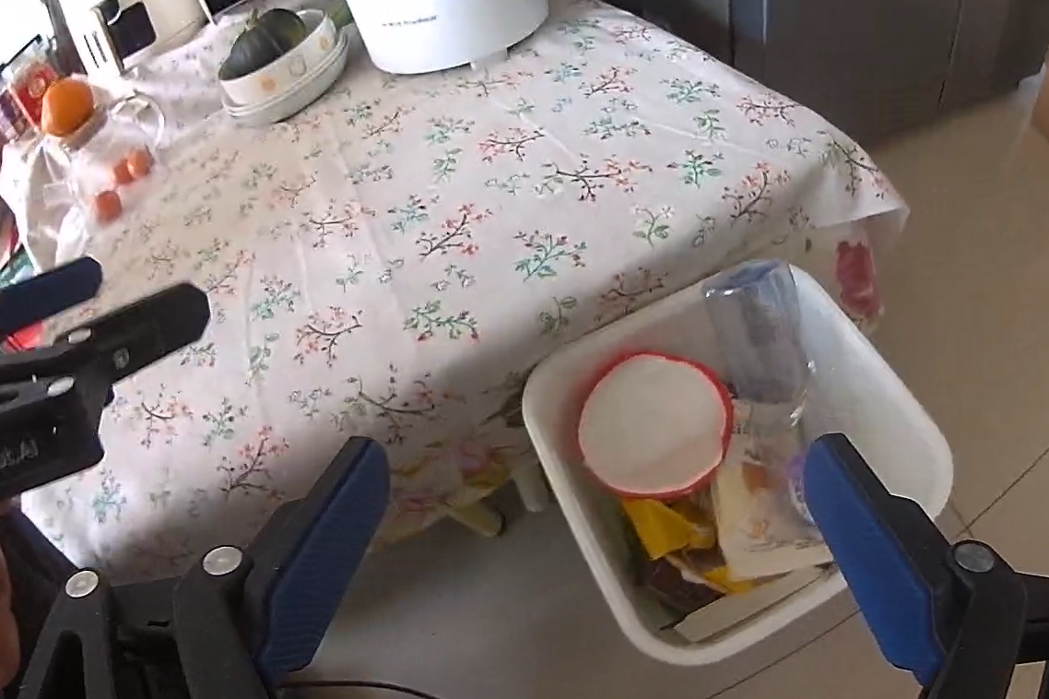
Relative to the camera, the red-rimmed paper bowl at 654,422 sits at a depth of 40.1 cm.
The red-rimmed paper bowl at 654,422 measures 11.2 cm across.
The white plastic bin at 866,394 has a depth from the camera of 35.6 cm.
